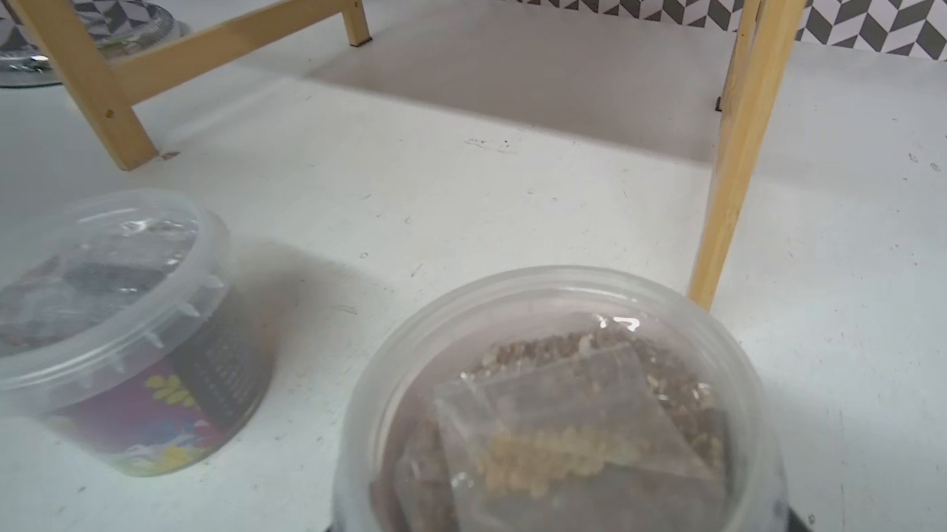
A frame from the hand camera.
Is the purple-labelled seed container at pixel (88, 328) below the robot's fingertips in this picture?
no
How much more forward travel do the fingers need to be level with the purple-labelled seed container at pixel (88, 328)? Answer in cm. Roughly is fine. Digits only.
3
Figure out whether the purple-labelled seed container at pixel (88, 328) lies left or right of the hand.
left
